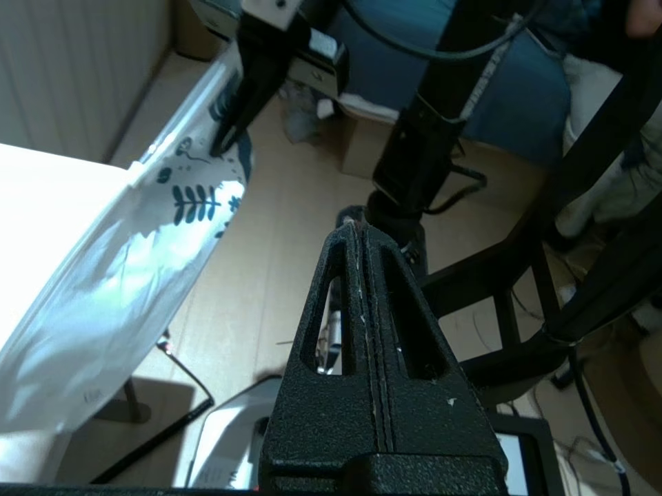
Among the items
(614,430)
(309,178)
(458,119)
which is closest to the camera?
(458,119)

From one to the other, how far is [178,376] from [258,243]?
0.490 m

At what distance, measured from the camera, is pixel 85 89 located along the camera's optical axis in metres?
1.194

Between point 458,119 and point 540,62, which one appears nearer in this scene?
point 458,119

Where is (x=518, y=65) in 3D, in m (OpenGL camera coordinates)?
(0.544, 0.531, -1.313)

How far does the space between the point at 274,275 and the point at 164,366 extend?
41.6 centimetres

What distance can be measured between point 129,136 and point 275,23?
1.513 m

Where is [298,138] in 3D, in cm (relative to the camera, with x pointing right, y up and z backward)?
(-13.0, 44.0, -180.6)

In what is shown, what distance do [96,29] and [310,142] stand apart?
33.32 inches

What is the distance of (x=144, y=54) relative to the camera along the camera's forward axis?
1652 millimetres

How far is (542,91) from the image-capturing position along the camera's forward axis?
137.0 centimetres

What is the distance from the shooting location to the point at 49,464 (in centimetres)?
31.6

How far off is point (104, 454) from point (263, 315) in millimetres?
505

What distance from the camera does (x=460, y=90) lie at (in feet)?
1.712

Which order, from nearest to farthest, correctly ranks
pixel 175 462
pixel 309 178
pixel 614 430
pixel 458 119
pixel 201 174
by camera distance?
pixel 201 174 < pixel 458 119 < pixel 175 462 < pixel 614 430 < pixel 309 178

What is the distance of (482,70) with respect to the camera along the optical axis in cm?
52.0

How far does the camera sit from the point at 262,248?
1405 mm

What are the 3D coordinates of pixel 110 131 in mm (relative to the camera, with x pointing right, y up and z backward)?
(-720, 380, -1443)

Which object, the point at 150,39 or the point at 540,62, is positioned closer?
the point at 540,62

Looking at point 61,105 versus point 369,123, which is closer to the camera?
point 61,105

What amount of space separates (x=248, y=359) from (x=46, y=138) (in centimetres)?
72.4

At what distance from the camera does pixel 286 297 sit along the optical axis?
1.319 metres

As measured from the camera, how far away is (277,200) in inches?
61.25
